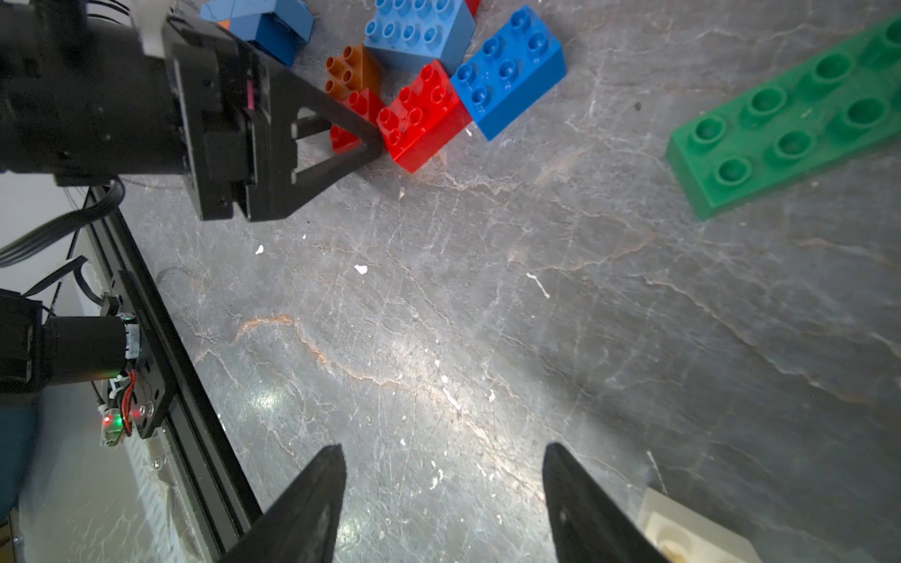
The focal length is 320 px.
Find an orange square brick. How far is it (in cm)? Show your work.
Pixel: (355, 71)
Endpoints: (331, 74), (379, 68)
Apparent size = sqrt((379 - 331)^2 + (74 - 68)^2) = 48 px
Actual size: about 3.3 cm
Depth = focal length * actual size / apparent size = 320 * 3.3 / 48 = 22.0 cm
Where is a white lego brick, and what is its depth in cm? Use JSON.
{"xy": [690, 540], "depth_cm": 10.5}
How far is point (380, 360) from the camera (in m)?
0.20
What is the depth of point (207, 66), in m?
0.12
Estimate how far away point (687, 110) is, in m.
0.13
